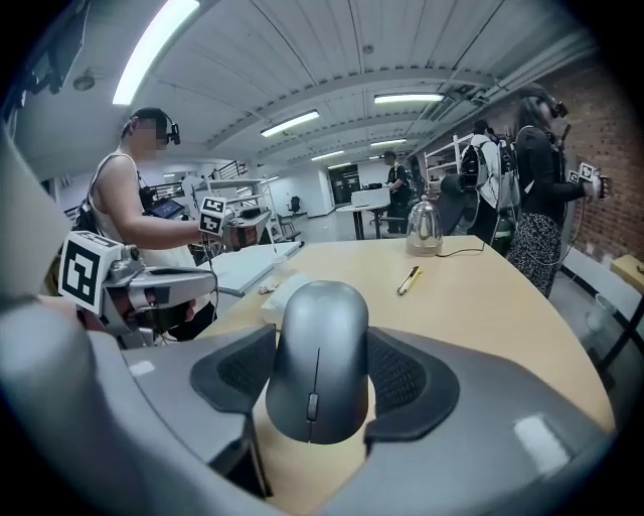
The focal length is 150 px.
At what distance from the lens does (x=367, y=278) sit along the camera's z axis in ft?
1.675

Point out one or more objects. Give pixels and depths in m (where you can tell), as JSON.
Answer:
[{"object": "white ribbed ceiling", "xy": [303, 59]}, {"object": "smooth grey plastic computer mouse", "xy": [319, 349], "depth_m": 0.080}]

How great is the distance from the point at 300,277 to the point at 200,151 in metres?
4.002

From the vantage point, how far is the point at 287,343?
8.8 cm

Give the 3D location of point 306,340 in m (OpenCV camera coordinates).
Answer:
(-0.009, 0.052, 0.083)

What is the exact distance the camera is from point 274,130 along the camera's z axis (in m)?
2.375

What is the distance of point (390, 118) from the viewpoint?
2.883m

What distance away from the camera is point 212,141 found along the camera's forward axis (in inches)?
96.26

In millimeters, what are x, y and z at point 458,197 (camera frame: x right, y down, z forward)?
(921, -379, 791)

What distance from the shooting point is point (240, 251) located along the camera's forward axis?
4.019 feet

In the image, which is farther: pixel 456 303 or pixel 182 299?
pixel 456 303

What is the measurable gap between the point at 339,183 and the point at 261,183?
2.886 metres

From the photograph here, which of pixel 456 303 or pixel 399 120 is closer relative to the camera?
pixel 456 303

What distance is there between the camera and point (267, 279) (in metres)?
0.575

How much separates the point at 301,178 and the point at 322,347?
20.700 ft

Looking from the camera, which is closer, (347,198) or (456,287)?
(456,287)

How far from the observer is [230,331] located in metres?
0.380

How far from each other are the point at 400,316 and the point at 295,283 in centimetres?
27.5
